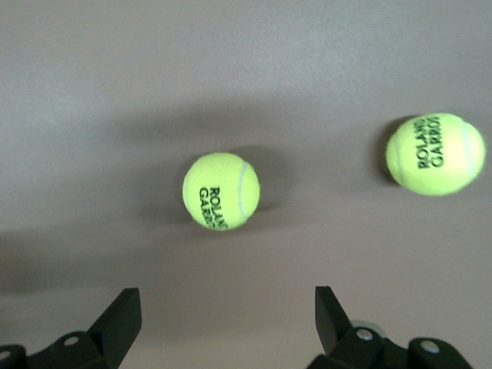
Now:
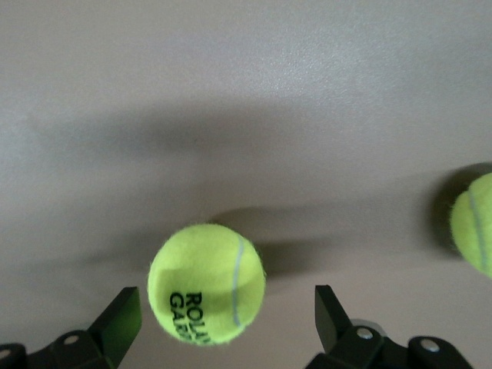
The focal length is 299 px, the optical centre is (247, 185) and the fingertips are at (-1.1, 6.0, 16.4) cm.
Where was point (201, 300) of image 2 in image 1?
[219, 192]
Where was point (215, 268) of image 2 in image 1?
[228, 174]
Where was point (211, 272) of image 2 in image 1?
[225, 176]
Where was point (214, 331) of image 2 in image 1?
[226, 214]
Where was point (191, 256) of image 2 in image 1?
[212, 167]
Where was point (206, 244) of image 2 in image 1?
[222, 161]
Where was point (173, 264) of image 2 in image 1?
[200, 172]
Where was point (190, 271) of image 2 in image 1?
[211, 176]
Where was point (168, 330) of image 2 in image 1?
[197, 216]
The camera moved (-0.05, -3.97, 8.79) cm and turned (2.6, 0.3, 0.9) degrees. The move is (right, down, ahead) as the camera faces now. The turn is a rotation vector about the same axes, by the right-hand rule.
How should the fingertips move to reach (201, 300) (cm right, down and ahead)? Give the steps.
In image 1: (219, 192)
Lens distortion: small
Corrected for the turn = (219, 192) rotated by (-2.6, -0.3, -0.9) degrees = (218, 206)
Parallax in y = 206 - 300 = -94 px
Pixels from centre = 206 - 185 = 21 px
Depth = (focal length * move down - pixels from centre * move ahead) / parallax = (299 * (-3.97) - 21 * 8.79) / (-94) = (-1187.03 - 184.59) / (-94) = -1371.62 / (-94) = 14.6 cm
Right of the camera = (x - centre x) * depth / focal length = (201 - 247) * 14.6 / 299 = -2.2 cm
Down from the camera = (y - centre y) * depth / focal length = (300 - 185) * 14.6 / 299 = 5.6 cm
Offset = (right, down, depth) - fingertips = (-2.2, 5.6, 14.6) - (-1.1, 6.0, 16.4) = (-1.1, -0.4, -1.8) cm
Between the fingers? yes
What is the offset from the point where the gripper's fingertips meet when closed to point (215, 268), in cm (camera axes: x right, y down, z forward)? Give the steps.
In image 1: (228, 174)
Lens distortion: small
Corrected for the turn = (228, 174) rotated by (-2.6, -0.3, -0.9) degrees = (226, 188)
Parallax in y = 188 - 268 = -80 px
Pixels from centre = 188 - 185 = 3 px
Depth = (focal length * move down - pixels from centre * move ahead) / parallax = (299 * (-3.97) - 3 * 8.79) / (-80) = (-1187.03 - 26.37) / (-80) = -1213.4 / (-80) = 15.2 cm
Right of the camera = (x - centre x) * depth / focal length = (215 - 247) * 15.2 / 299 = -1.6 cm
Down from the camera = (y - centre y) * depth / focal length = (268 - 185) * 15.2 / 299 = 4.2 cm
Offset = (right, down, depth) - fingertips = (-1.6, 4.2, 15.2) - (-1.1, 6.0, 16.4) = (-0.5, -1.8, -1.2) cm
Between the fingers? no
